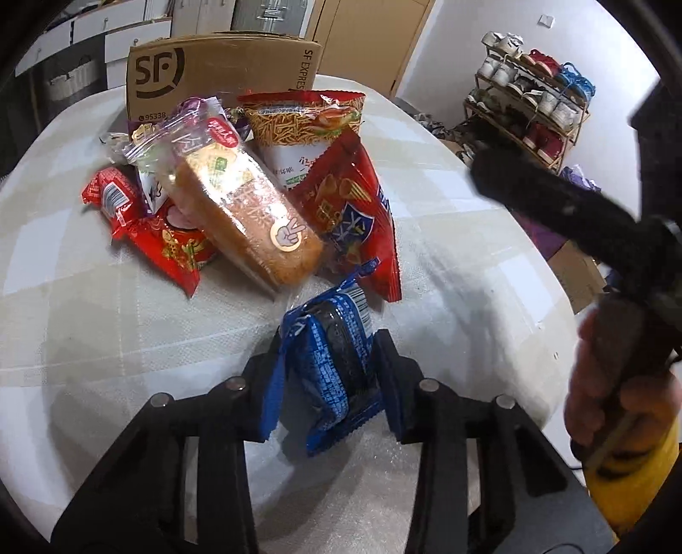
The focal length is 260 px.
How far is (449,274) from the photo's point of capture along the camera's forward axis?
220 mm

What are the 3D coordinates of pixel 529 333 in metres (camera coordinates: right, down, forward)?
(0.200, 0.067, 0.206)

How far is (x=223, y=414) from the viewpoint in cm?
6.6

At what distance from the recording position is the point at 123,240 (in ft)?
0.509

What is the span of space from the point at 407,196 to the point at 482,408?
25.2 centimetres

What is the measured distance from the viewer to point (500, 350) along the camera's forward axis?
18.5 centimetres

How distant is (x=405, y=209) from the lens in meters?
0.264

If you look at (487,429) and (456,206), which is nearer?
(487,429)

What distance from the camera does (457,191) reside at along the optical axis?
0.328m

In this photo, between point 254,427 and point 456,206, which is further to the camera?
point 456,206

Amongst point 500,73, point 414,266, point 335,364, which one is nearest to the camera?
point 335,364

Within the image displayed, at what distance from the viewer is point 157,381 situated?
0.116 meters

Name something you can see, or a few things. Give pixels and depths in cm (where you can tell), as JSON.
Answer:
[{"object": "red wrapper", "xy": [145, 230]}, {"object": "red chip bag", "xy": [350, 213]}, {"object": "orange bread pack", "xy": [243, 205]}, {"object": "blue cookie pack", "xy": [337, 384], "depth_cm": 9.9}, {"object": "noodle bag", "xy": [303, 124]}, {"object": "shoe rack", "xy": [533, 85]}]

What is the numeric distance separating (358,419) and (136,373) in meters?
0.128

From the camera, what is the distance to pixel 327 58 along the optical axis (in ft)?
5.624

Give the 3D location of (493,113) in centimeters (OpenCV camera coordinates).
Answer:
(115.1, -111.2, 138.1)

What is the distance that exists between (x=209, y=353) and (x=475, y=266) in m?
0.247

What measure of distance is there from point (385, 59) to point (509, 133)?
142.9 centimetres
